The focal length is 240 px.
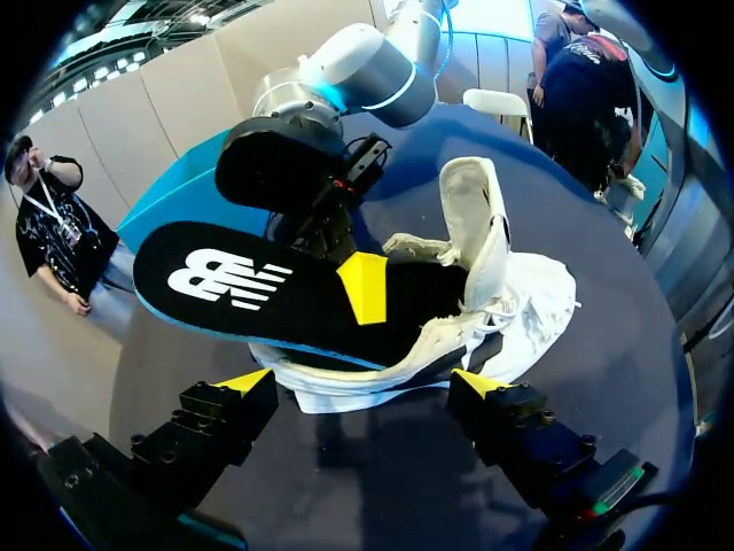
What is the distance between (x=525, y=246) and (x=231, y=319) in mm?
324

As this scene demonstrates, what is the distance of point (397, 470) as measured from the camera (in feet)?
0.499

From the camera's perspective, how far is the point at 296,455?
0.556ft

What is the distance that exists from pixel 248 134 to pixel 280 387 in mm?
216

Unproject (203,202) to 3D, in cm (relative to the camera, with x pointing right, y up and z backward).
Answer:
(-23.4, 11.4, -28.2)

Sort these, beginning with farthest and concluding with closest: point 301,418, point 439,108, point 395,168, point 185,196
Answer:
point 439,108 → point 395,168 → point 185,196 → point 301,418

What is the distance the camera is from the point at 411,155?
1.475 feet

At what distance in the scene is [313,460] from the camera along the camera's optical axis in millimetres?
165

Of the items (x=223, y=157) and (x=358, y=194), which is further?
(x=358, y=194)

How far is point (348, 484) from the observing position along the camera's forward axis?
0.148 m

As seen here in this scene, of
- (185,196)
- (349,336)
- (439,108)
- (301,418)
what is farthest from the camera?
(439,108)

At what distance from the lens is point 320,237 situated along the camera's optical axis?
16.2cm

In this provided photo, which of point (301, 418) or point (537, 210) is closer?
point (301, 418)

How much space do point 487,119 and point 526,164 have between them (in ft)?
1.118

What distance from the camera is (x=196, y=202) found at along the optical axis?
27.8cm

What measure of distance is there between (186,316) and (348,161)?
0.139 metres

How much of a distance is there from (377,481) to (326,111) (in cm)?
33.3

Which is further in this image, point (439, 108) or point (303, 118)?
point (439, 108)

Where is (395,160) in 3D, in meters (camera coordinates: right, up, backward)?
(0.061, 0.244, -0.445)

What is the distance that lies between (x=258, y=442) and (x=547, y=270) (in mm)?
305

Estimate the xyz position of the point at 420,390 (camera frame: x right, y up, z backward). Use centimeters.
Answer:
(4.8, -9.5, -19.2)

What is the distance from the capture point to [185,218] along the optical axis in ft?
0.965

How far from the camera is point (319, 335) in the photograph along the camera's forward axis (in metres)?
0.107
